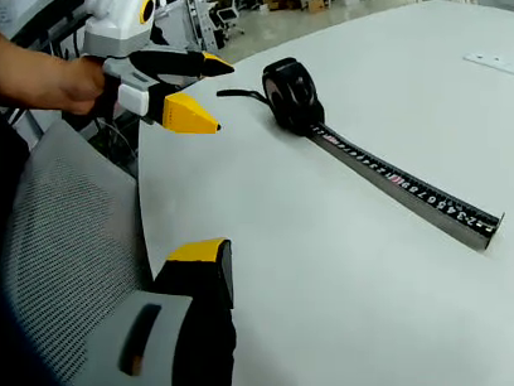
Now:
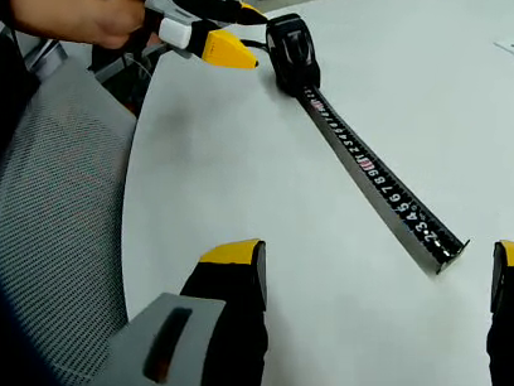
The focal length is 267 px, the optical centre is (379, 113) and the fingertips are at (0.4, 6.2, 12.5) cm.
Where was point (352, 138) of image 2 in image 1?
[374, 161]
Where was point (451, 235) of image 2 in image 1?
[487, 215]
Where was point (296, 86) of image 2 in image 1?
[303, 126]
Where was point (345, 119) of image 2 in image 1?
[360, 147]
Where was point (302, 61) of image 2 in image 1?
[307, 101]
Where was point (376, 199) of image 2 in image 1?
[415, 206]
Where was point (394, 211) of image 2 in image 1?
[436, 209]
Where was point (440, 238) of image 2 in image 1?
[479, 219]
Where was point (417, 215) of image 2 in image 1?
[455, 208]
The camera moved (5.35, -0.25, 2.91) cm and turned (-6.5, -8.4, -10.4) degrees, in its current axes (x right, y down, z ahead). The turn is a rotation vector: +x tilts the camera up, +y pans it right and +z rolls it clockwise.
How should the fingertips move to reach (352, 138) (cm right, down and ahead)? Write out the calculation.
Same point in image 1: (374, 161)
Lens distortion: small
With the camera's turn undone = (374, 161) rotated by (6.5, 8.4, 10.4) degrees = (407, 132)
Disparity in x = 407 - 352 = 55 px
Pixels from centre = 407 - 379 = 28 px
Depth = (focal length * move right - pixels from centre * move ahead) / disparity = (267 * 5.35 - 28 * 2.91) / 55 = (1428.45 - 81.48) / 55 = 1346.97 / 55 = 24.5 cm
Right of the camera = (x - centre x) * depth / focal length = (352 - 379) * 24.5 / 267 = -2.5 cm
Down from the camera = (y - centre y) * depth / focal length = (138 - 113) * 24.5 / 267 = 2.3 cm
Offset = (right, down, depth) - fingertips = (-2.5, 2.3, 24.5) - (0.4, 6.2, 12.5) = (-2.9, -3.9, 12.0) cm
Between the fingers? no
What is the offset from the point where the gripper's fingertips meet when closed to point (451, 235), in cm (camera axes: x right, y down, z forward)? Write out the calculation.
Same point in image 1: (487, 215)
Lens distortion: too large to triangulate
Depth ≈ 15.8 cm
Right of the camera ≈ 4.8 cm
Down from the camera ≈ 8.0 cm
Offset = (right, down, depth) - fingertips = (4.8, 8.0, 15.8) - (0.4, 6.2, 12.5) = (4.4, 1.8, 3.3) cm
Between the fingers? no
